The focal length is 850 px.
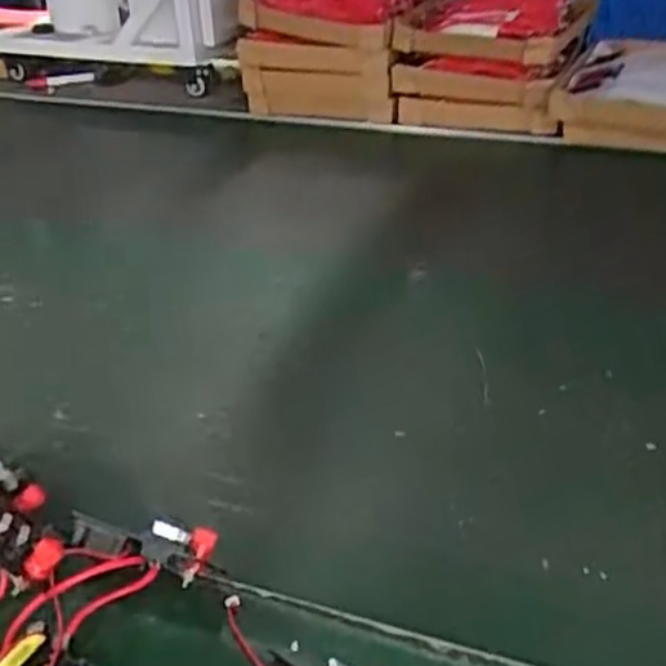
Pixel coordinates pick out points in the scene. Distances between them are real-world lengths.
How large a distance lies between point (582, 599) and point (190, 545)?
0.244m

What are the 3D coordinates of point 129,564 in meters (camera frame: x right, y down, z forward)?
(-0.124, 0.141, 0.522)

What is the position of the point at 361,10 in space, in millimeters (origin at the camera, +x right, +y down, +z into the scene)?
(38, -436, 1138)

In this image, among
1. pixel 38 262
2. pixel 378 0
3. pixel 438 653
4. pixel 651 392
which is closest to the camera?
pixel 438 653

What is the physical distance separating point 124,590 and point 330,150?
752mm

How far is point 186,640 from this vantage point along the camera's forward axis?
50.1cm

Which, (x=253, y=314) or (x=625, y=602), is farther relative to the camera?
(x=253, y=314)

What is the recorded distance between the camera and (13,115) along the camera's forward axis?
147.3 cm

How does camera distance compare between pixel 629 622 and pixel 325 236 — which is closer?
pixel 629 622

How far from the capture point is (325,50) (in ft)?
3.687

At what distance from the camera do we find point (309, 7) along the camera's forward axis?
1.148 meters

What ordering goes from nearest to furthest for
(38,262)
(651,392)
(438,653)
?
(438,653)
(651,392)
(38,262)

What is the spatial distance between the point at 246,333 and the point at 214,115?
1.466 ft

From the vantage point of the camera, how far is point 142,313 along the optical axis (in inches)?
38.90

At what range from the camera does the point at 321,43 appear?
111.7 cm

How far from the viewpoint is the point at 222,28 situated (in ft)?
4.109

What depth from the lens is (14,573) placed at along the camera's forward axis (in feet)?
1.608

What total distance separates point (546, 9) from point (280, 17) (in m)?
0.364

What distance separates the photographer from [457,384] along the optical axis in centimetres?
72.6

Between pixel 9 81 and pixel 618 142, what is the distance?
1069 millimetres

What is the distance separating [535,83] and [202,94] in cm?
52.1

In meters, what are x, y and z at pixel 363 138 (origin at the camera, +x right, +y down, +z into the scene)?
(0.043, -0.267, 1.160)

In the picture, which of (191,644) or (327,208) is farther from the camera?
(327,208)
